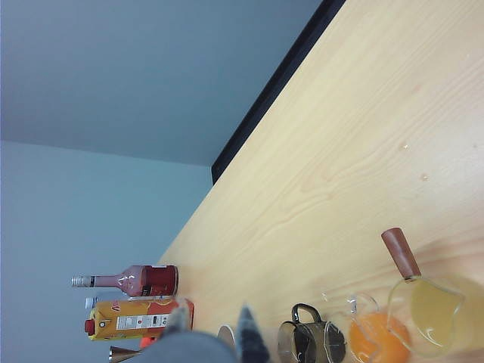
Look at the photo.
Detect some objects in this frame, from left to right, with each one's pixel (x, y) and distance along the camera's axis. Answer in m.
- red glass bottle: [137, 280]; 0.982 m
- dark glass mug: [319, 341]; 0.390 m
- glass cup: [361, 321]; 0.337 m

